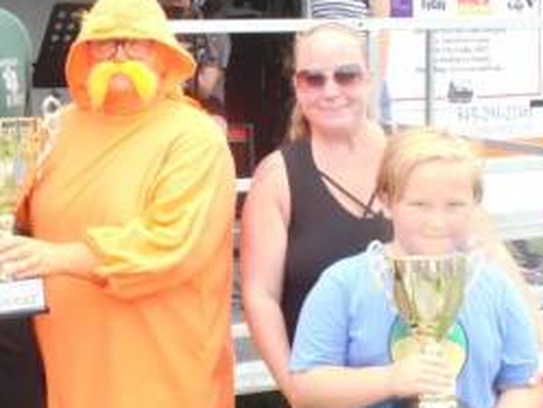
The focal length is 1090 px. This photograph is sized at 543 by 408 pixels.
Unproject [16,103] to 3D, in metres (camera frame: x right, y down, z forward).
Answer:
(-0.55, -0.22, 2.30)

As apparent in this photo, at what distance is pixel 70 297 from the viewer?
2290mm

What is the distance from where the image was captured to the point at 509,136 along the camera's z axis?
18.9 ft

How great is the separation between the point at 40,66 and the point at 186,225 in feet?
11.8

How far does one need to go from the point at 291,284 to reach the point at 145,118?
1.64 feet

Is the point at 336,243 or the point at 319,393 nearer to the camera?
the point at 319,393

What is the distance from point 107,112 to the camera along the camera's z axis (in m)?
2.23

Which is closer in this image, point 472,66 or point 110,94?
point 110,94

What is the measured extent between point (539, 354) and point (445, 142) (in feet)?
1.67

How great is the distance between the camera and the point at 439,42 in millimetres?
5472

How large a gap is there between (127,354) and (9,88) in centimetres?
62

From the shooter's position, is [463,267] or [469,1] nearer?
[463,267]

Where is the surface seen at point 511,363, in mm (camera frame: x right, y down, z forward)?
(419, 280, 2055)

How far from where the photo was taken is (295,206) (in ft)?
7.92

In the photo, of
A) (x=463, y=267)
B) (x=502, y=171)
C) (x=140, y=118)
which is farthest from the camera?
(x=502, y=171)

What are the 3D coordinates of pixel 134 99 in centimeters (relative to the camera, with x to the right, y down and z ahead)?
(-28, -21, 219)

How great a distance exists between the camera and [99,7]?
2.20m

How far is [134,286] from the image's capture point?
213 centimetres

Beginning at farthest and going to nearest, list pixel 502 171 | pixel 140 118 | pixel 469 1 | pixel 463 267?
1. pixel 469 1
2. pixel 502 171
3. pixel 140 118
4. pixel 463 267

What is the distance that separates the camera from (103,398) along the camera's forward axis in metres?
2.30

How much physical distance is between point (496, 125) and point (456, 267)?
3.97m

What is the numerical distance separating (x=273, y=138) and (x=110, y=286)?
6403 millimetres

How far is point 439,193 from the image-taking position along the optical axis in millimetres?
1913
